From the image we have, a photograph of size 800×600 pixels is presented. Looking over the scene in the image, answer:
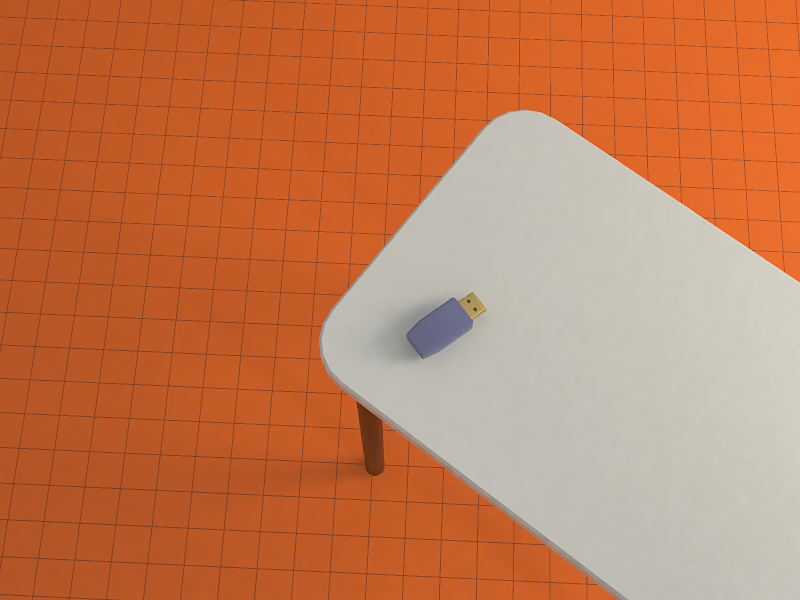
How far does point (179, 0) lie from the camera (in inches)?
26.26

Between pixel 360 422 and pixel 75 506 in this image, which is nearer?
pixel 360 422

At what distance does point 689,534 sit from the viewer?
0.359 m

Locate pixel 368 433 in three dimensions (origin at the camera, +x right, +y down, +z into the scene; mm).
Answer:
(-14, 57, 474)

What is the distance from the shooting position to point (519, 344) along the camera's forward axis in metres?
0.380

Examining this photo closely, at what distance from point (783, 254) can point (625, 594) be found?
0.322m

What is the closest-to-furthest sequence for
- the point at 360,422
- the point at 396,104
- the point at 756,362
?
the point at 756,362
the point at 360,422
the point at 396,104

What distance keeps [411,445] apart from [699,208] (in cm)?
21.3

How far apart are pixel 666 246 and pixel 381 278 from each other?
0.102 metres

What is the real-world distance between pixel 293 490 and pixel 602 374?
0.797 ft

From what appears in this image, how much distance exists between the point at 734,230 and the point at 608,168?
0.807 feet

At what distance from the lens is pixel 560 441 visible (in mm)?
369

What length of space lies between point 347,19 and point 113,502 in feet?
1.023

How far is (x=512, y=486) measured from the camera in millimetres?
364

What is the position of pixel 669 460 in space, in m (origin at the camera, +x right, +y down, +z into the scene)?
(0.090, 0.053, 0.367)

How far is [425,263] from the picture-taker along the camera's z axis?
389 millimetres

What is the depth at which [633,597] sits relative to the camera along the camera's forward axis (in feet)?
1.157

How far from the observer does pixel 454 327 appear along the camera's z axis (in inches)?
14.71

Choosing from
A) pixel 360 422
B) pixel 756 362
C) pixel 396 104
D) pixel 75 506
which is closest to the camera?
pixel 756 362

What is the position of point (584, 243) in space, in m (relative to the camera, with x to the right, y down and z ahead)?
(0.066, -0.020, 0.392)

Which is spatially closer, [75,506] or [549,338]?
[549,338]

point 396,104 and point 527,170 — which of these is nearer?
point 527,170

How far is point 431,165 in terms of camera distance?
24.89 inches
